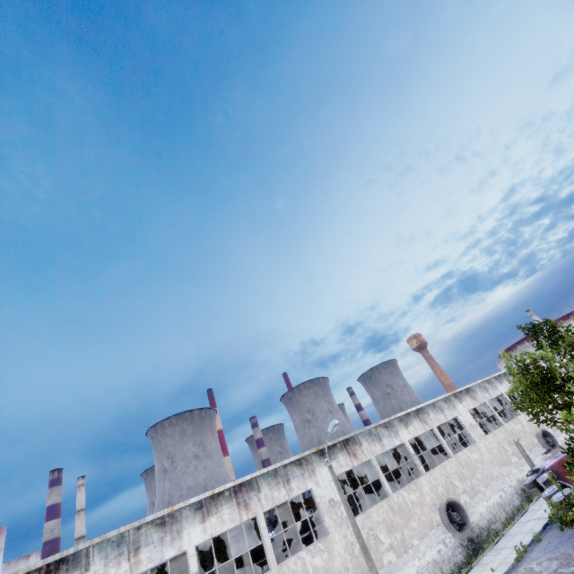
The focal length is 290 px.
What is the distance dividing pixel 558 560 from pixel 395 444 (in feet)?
33.7

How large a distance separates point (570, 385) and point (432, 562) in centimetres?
1854

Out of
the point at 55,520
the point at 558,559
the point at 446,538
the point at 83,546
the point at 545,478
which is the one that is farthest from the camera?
the point at 55,520

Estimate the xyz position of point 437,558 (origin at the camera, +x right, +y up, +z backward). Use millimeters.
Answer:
(10166, -18360, -19422)

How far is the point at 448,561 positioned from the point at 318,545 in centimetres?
976

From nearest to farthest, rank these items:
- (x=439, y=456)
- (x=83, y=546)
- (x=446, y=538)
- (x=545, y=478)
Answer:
(x=83, y=546) < (x=545, y=478) < (x=446, y=538) < (x=439, y=456)

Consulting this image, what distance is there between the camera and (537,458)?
28.9 metres

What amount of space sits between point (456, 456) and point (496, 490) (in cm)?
394

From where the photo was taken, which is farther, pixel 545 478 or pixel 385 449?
pixel 385 449

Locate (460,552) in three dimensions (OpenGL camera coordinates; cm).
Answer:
(1221, -1870, -2019)

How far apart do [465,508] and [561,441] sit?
1903cm

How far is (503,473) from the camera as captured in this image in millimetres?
26156

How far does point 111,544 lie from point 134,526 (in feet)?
3.88

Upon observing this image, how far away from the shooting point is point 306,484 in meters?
19.5

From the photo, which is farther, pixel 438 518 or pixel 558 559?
pixel 438 518

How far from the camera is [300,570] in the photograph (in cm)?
1638

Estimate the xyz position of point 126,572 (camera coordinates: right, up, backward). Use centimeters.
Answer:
(-784, -1390, -1397)

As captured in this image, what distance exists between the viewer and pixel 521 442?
2958 centimetres

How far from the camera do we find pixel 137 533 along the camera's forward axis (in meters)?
15.0

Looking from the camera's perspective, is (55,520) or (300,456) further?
(55,520)

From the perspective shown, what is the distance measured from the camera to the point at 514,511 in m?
23.9

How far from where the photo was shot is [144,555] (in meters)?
14.6

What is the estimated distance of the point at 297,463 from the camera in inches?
797
